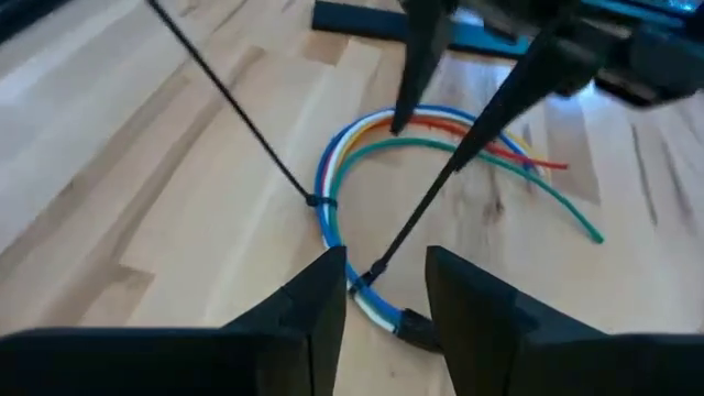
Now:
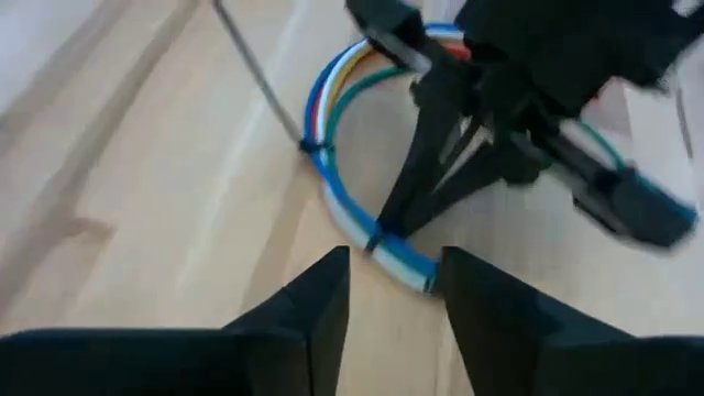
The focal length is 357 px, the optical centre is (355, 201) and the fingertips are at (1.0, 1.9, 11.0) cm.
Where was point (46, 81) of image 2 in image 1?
[108, 153]
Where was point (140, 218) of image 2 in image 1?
[175, 268]
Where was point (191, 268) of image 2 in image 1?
[215, 310]
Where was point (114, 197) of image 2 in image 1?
[156, 252]
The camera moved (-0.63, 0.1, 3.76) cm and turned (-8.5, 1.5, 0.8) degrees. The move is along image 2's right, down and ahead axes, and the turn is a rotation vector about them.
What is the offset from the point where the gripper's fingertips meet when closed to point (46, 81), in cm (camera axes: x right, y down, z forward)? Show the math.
Match in image 1: (108, 153)
Lens distortion: small
With the camera's turn undone = (108, 153) rotated by (8.5, -1.5, -0.8) degrees = (85, 100)
Disparity in x = 85 − 46 = 39 px
Pixels from centre = 85 − 355 = -270 px
Depth = (focal length × move right − pixels from centre × move ahead) ÷ disparity = (357 × (-0.63) − (-270) × 3.76) ÷ 39 = (-224.91 − (-1015.2)) ÷ 39 = 790.29 ÷ 39 = 20.3 cm
Right of the camera = (x − centre x) × depth ÷ focal length = (46 − 355) × 20.3 ÷ 357 = -17.6 cm
Down from the camera = (y − centre y) × depth ÷ focal length = (81 − 201) × 20.3 ÷ 357 = -6.8 cm
Offset = (right, down, depth) − fingertips = (-17.6, -6.8, 20.3) − (1.0, 1.9, 11.0) = (-18.6, -8.7, 9.3) cm
Between the fingers? no
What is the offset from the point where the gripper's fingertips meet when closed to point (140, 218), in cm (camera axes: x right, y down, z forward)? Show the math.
Match in image 1: (175, 268)
Lens distortion: small
With the camera's turn undone = (175, 268) rotated by (8.5, -1.5, -0.8) degrees = (167, 217)
Disparity in x = 167 − 140 = 27 px
Pixels from centre = 167 − 355 = -188 px
Depth = (focal length × move right − pixels from centre × move ahead) ÷ disparity = (357 × (-0.63) − (-188) × 3.76) ÷ 27 = (-224.91 − (-706.88)) ÷ 27 = 481.97 ÷ 27 = 17.9 cm
Right of the camera = (x − centre x) × depth ÷ focal length = (140 − 355) × 17.9 ÷ 357 = -10.8 cm
Down from the camera = (y − centre y) × depth ÷ focal length = (218 − 201) × 17.9 ÷ 357 = 0.9 cm
Offset = (right, down, depth) − fingertips = (-10.8, 0.9, 17.9) − (1.0, 1.9, 11.0) = (-11.8, -1.0, 6.9) cm
Between the fingers? no
